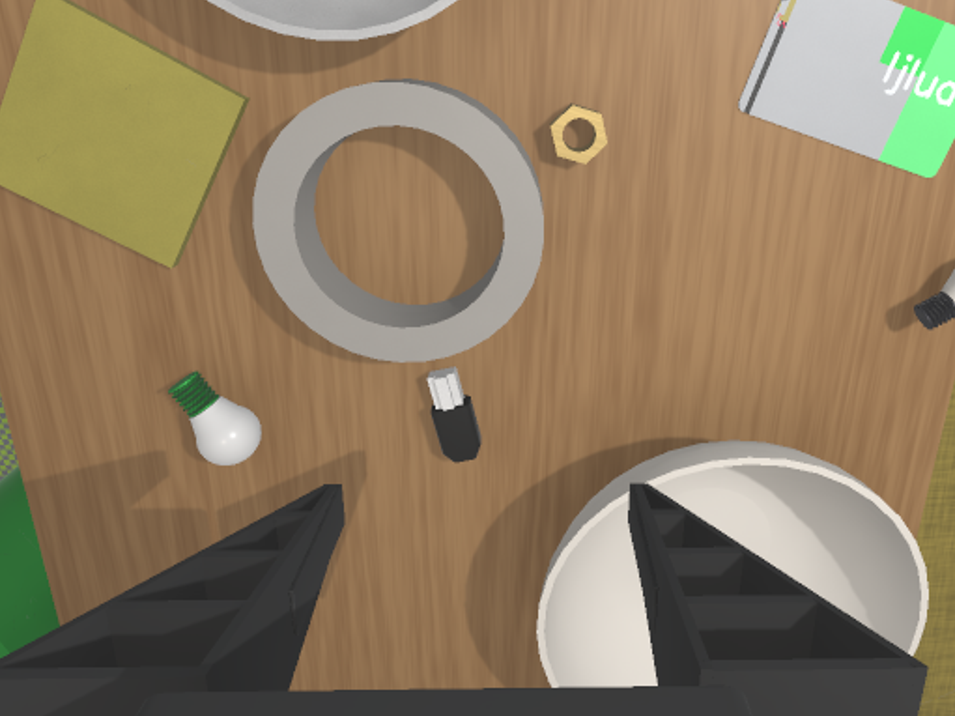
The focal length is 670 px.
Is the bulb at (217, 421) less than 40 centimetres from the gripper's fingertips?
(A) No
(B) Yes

B

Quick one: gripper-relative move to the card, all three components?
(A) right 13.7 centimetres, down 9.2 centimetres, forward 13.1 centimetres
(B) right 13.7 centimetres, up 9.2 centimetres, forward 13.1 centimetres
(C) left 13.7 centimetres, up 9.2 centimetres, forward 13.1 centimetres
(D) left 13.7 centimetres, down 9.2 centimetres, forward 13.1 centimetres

B

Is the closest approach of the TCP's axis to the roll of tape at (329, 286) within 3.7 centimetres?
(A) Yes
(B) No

B

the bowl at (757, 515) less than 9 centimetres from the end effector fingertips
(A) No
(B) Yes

A

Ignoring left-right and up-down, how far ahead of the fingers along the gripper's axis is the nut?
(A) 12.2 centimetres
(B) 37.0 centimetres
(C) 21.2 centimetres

A

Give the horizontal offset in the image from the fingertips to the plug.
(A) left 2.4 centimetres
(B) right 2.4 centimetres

A

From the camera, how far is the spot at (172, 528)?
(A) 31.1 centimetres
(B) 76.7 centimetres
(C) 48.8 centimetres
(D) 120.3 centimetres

A

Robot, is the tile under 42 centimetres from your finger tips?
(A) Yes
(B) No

A

